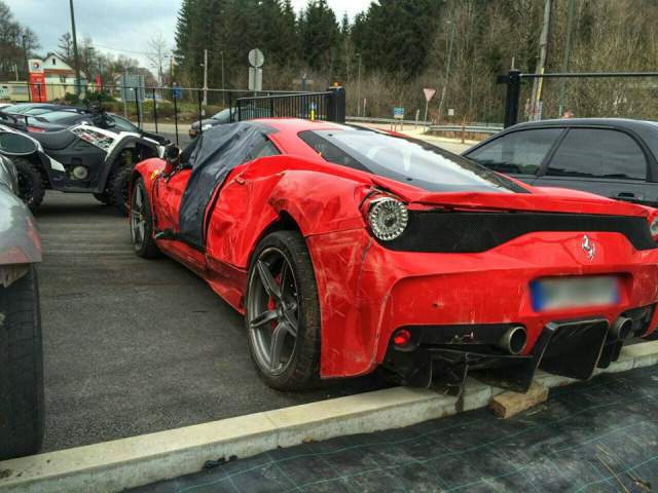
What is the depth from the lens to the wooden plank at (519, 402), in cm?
277.1
